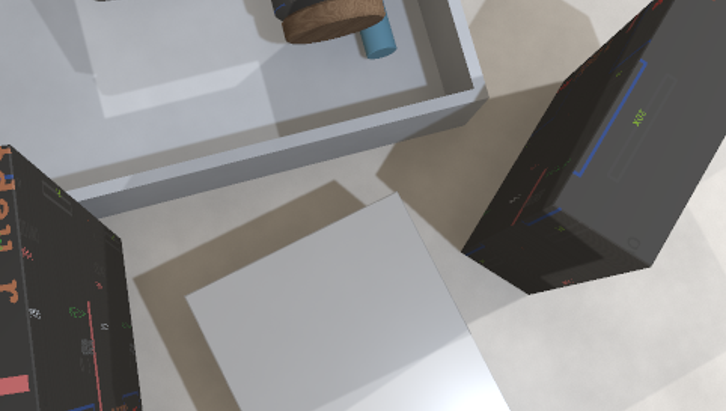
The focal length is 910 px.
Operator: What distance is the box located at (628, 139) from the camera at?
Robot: 47.8 cm.
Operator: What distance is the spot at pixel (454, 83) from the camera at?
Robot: 66.3 cm.
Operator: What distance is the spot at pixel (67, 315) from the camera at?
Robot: 42.1 cm.
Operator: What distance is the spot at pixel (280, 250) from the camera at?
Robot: 56.4 cm.
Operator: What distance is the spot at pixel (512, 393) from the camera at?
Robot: 66.5 cm.
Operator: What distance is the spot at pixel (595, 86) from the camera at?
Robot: 55.9 cm.
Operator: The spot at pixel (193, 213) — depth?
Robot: 66.0 cm.
